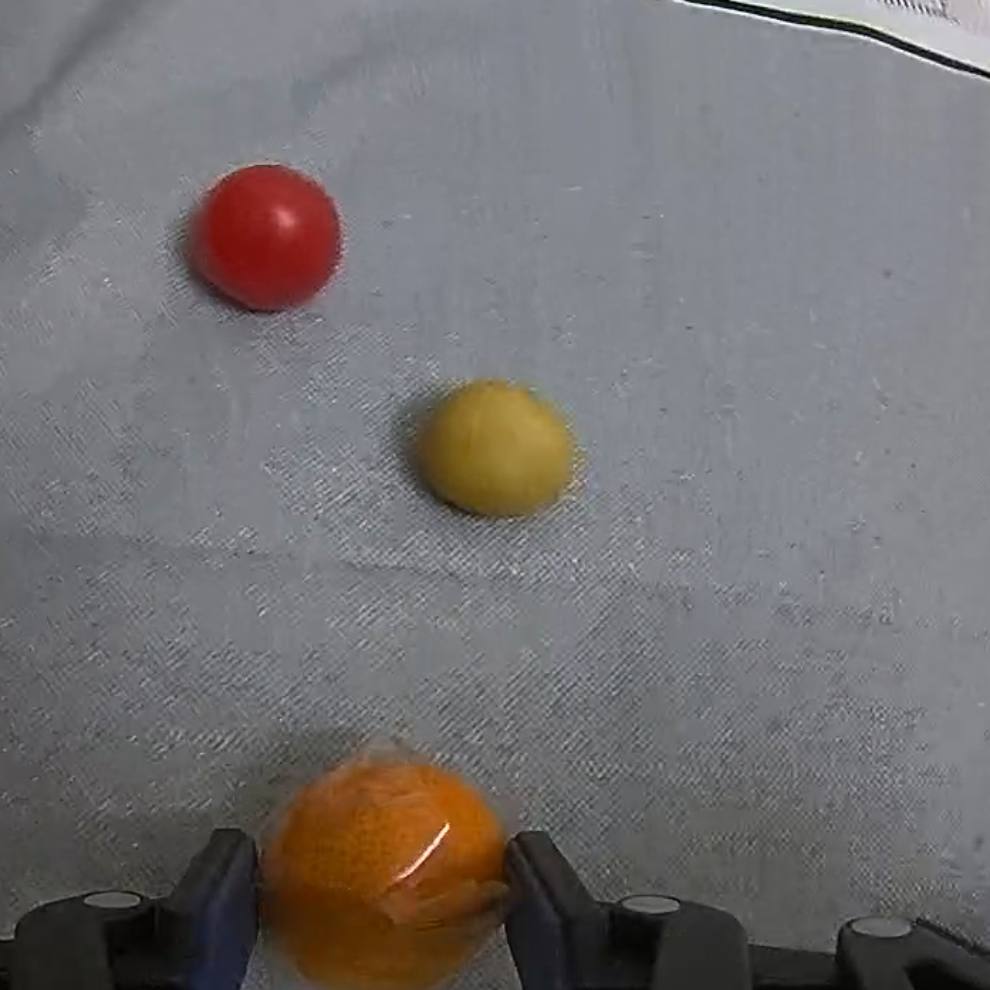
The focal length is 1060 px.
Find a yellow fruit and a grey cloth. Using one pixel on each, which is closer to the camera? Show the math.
Yellow fruit: at (496, 463), depth ≈ 20.2 cm
Grey cloth: at (773, 391), depth ≈ 24.2 cm
Comparison: 20.2 < 24.2
Closer: yellow fruit
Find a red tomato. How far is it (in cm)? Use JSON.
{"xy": [266, 233], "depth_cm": 20.8}
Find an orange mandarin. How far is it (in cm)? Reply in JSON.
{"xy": [385, 875], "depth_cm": 14.2}
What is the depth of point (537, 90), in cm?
26.6
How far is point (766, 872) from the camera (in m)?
0.20
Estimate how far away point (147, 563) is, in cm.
20.3
